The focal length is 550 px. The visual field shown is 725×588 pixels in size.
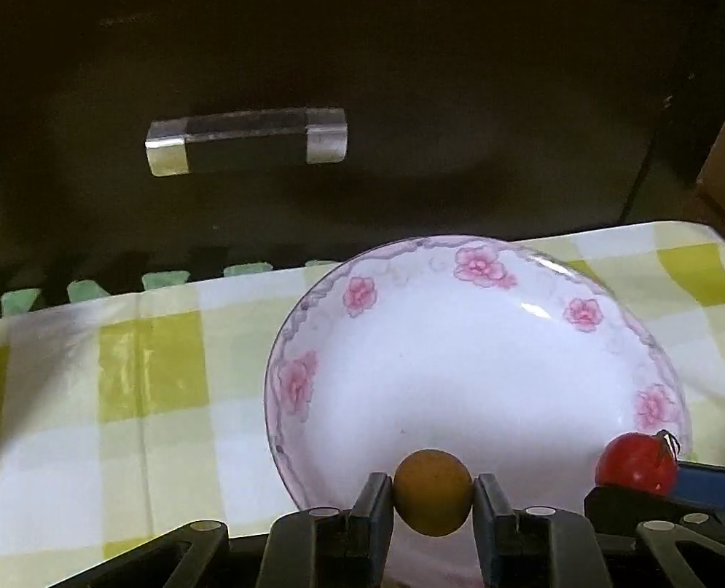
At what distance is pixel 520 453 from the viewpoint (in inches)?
8.80

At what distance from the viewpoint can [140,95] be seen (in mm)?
220

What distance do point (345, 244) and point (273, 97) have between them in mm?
98

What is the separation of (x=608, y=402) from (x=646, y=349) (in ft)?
0.104

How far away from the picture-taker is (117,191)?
251 millimetres

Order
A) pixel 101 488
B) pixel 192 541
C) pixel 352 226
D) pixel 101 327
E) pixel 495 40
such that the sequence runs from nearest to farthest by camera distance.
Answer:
pixel 192 541
pixel 101 488
pixel 495 40
pixel 101 327
pixel 352 226

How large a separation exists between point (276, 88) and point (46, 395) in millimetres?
180

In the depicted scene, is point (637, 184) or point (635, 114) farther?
point (637, 184)

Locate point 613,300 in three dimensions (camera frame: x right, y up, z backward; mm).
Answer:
(124, -1, -251)

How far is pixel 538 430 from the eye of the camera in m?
0.231

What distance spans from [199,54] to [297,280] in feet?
0.426

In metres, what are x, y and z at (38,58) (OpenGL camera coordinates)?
(-0.146, 0.107, -0.193)

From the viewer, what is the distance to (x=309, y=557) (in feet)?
0.276

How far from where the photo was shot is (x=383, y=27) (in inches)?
8.63

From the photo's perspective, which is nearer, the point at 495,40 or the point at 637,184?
the point at 495,40

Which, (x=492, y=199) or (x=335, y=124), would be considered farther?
(x=492, y=199)

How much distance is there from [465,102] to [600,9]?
0.273ft

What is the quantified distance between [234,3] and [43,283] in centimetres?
18.5

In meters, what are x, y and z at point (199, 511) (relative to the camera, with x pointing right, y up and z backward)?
(-0.069, -0.087, -0.204)

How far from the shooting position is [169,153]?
225 millimetres

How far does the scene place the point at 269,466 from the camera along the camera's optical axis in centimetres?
22.0

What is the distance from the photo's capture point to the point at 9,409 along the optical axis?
0.738 ft

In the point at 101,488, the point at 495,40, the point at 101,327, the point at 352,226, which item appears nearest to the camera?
the point at 101,488
